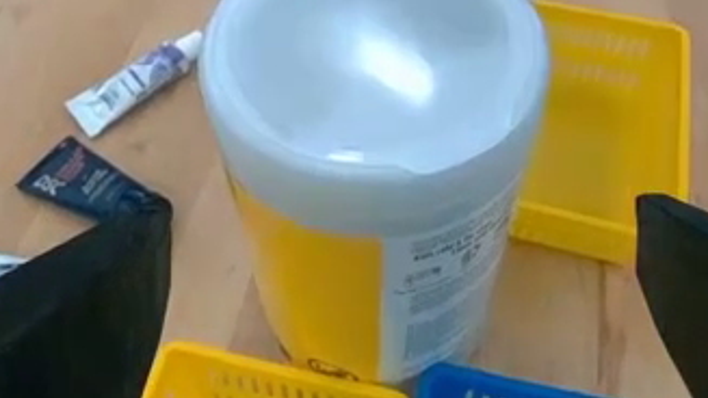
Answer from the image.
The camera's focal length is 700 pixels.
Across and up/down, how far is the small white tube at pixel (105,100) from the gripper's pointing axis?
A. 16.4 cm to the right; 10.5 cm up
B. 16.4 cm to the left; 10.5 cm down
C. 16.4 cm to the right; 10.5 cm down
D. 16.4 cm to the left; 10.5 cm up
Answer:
B. 16.4 cm to the left; 10.5 cm down
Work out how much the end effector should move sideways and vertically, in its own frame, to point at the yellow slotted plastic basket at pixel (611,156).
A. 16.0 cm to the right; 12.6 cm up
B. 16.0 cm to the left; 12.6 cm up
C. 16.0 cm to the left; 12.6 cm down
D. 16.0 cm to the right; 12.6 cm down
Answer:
D. 16.0 cm to the right; 12.6 cm down
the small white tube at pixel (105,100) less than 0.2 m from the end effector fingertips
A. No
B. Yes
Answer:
A. No
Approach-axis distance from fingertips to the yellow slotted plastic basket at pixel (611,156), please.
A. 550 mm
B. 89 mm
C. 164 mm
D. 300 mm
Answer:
D. 300 mm
